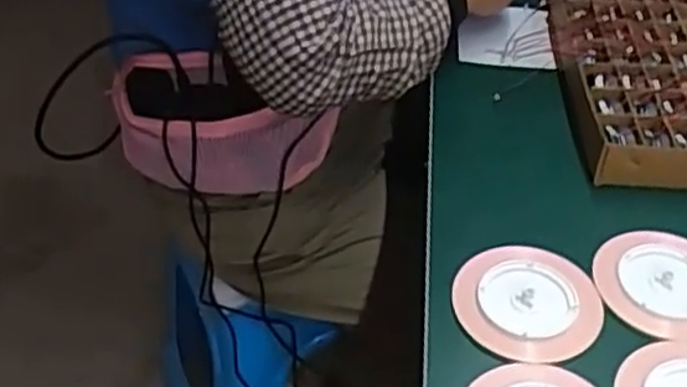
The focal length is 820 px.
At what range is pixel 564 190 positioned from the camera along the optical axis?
2.177 ft

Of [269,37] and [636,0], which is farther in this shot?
[636,0]

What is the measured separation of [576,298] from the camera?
56.9 centimetres

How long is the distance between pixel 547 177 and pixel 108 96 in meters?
0.46

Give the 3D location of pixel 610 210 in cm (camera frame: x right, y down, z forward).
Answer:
(21.3, 1.3, 64.5)

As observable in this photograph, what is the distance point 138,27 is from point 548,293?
0.52 m

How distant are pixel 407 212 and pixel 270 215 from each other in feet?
0.68

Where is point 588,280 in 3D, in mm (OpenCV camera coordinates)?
(175, 62, 580)

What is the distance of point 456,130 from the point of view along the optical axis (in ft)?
2.41

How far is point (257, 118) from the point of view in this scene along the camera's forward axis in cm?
78.5

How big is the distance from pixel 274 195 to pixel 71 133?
23.3cm

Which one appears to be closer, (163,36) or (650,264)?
(650,264)

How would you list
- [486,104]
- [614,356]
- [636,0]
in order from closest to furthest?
1. [614,356]
2. [486,104]
3. [636,0]

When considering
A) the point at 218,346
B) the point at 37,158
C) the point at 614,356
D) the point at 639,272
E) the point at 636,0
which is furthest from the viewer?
the point at 37,158

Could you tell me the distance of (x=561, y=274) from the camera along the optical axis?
0.58 meters

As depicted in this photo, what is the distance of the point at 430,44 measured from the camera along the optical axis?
0.70 m

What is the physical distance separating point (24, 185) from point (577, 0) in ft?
4.20

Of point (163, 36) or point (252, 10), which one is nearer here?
point (252, 10)

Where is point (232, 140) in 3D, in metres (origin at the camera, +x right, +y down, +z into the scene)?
(-0.107, -0.052, 0.804)

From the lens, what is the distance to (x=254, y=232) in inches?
34.04

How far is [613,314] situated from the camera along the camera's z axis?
559 mm

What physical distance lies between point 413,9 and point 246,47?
0.15 meters

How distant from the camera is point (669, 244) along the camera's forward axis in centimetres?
61.0
